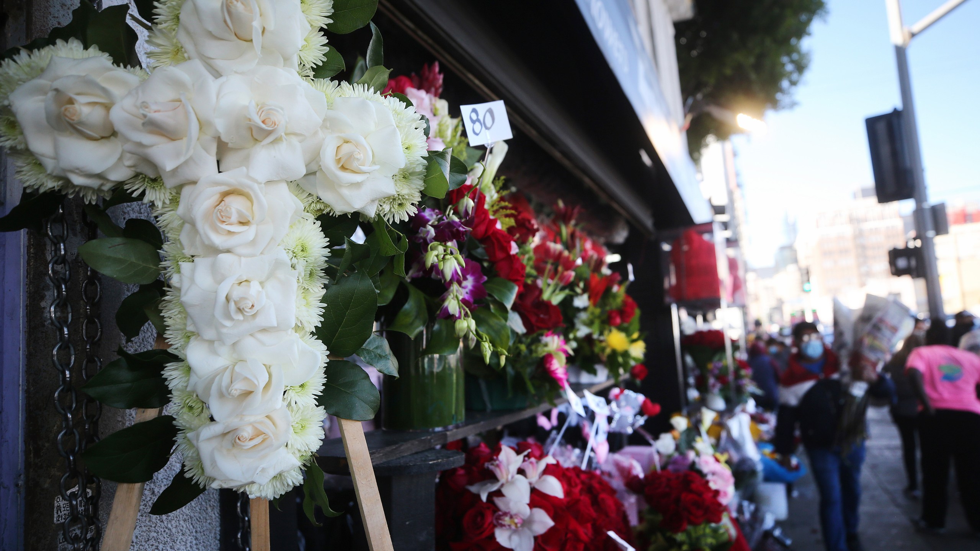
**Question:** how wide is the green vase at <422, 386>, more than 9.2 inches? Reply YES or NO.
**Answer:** NO

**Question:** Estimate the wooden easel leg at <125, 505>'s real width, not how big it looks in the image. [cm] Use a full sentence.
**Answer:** Width-wise, the wooden easel leg at <125, 505> comes in at 2.5 centimetres.

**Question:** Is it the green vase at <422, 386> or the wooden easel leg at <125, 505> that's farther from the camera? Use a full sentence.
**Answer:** Ranking the green vase at <422, 386> and the wooden easel leg at <125, 505> by depth, the farther comes out as the green vase.

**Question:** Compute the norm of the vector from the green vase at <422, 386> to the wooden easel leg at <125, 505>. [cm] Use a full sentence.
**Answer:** The wooden easel leg at <125, 505> lies at a distance from the green vase at <422, 386> of about 47.5 centimetres.

